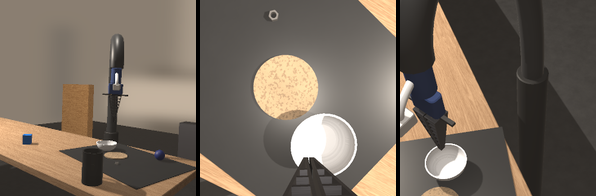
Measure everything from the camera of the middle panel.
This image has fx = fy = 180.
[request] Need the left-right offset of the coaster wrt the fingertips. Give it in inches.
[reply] left 1.0 inches
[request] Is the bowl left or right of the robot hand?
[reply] right
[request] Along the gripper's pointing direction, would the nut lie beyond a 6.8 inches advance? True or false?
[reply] false
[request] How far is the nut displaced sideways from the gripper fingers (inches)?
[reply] left 1.8 inches
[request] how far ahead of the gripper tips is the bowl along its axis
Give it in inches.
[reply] 5.3 inches
